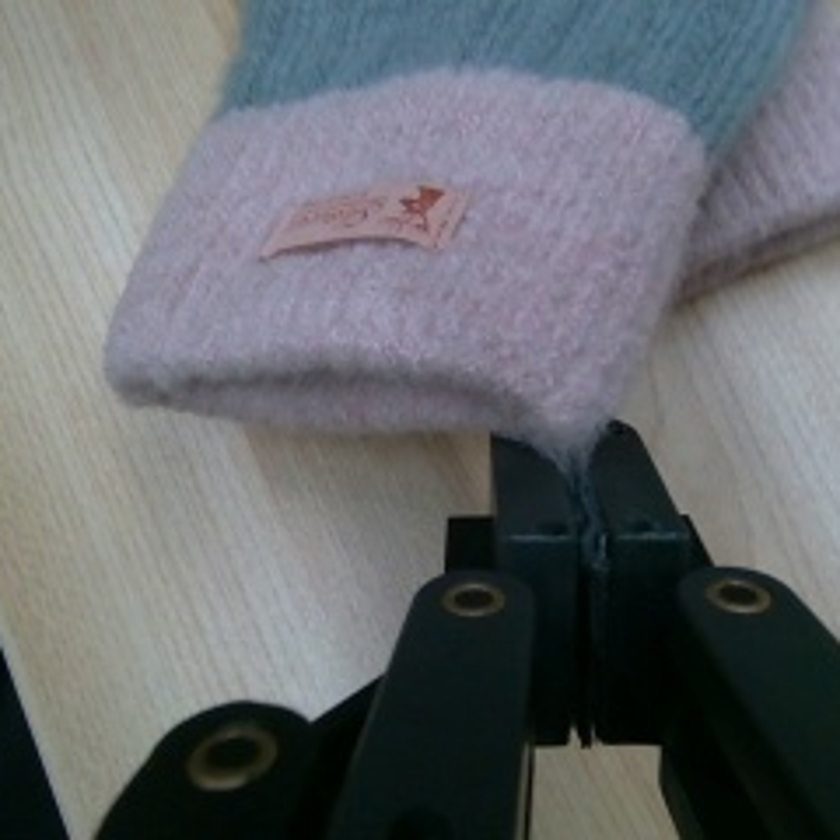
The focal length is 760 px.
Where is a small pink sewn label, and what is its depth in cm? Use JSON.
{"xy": [397, 211], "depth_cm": 11.8}
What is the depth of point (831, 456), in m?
0.135
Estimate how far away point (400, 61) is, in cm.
13.4
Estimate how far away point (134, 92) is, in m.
0.154
